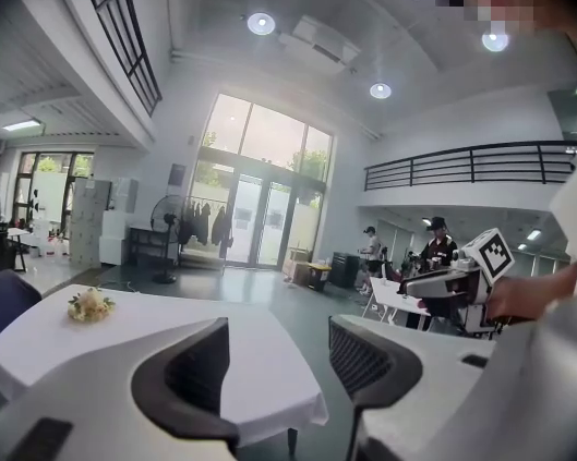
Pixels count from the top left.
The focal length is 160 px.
farther object (the spot at pixel (185,149) | the spot at pixel (228,263)) ... The spot at pixel (228,263)
foreground pick, the spot at pixel (285,266) vs the spot at pixel (225,311) ... The spot at pixel (225,311)
the spot at pixel (405,119) to the spot at pixel (278,243) dist ... 5.60 meters
range to the spot at pixel (278,243) ... 4.60 meters
3D dist the spot at pixel (185,149) to the spot at pixel (395,161) ... 5.63 meters
